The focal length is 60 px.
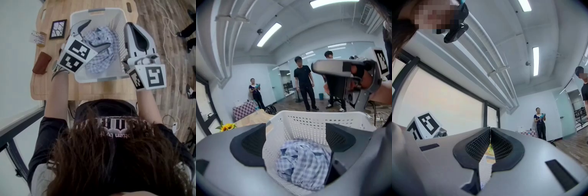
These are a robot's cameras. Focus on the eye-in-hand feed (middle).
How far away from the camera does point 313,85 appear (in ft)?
5.428

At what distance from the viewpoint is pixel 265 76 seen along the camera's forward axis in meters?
2.906

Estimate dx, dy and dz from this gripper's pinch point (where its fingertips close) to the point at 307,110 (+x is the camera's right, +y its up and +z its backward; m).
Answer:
(0.476, -0.389, -1.861)

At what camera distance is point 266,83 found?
3011 millimetres

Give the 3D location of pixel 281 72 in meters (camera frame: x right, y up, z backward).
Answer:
(-0.864, 1.719, -3.740)

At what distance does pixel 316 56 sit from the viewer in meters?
2.142

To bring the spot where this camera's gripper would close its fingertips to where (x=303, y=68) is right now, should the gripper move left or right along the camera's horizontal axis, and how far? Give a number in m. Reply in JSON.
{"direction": "right", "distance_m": 0.256}

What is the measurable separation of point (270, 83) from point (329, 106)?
3.166m

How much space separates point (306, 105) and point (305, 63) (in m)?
2.052

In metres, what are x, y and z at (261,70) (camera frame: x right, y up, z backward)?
(-1.765, 1.437, -2.716)

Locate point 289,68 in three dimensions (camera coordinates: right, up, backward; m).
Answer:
(-0.263, 1.695, -3.075)

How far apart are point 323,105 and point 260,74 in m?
3.329

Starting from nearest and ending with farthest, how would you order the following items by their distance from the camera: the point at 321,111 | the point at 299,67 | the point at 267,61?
the point at 299,67
the point at 321,111
the point at 267,61

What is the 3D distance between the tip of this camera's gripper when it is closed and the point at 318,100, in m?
2.707

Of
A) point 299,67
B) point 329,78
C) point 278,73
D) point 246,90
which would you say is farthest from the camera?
point 278,73

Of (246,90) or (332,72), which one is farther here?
(246,90)

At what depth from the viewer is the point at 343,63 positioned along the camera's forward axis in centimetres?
8.0

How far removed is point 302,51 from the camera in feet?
7.556

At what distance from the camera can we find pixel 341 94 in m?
0.122

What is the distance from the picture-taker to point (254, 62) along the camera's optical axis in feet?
7.888

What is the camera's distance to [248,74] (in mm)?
2242

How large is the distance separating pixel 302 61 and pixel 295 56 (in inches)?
18.87

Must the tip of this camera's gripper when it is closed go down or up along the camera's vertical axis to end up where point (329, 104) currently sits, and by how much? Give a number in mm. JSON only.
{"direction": "down", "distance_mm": 190}

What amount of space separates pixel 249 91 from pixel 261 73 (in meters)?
1.121

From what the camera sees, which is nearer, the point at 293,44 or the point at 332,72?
the point at 332,72

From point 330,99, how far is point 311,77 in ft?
3.385

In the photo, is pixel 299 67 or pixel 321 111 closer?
pixel 299 67
